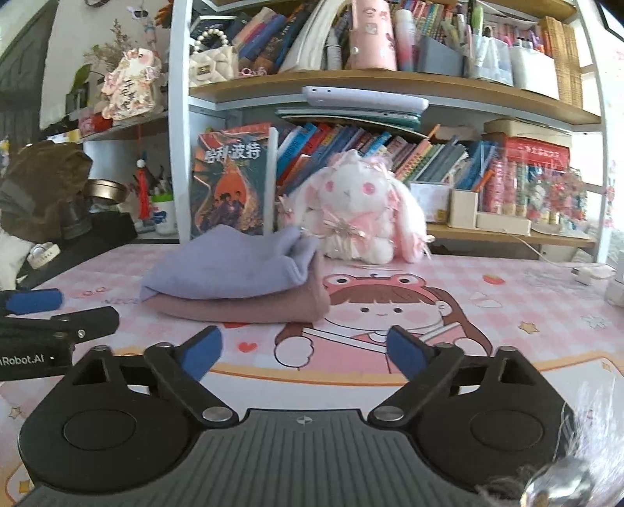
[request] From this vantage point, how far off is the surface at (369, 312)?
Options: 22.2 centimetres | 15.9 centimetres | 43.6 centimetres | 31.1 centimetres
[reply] 31.1 centimetres
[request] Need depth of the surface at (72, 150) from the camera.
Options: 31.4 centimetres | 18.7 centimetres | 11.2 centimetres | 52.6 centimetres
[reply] 52.6 centimetres
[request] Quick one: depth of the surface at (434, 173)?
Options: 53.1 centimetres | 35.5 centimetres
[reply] 53.1 centimetres
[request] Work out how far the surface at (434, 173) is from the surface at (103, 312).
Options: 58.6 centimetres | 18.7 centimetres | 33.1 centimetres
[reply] 58.6 centimetres
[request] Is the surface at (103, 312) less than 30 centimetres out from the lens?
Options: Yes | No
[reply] Yes
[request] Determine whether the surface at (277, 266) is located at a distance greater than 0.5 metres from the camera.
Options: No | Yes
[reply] No
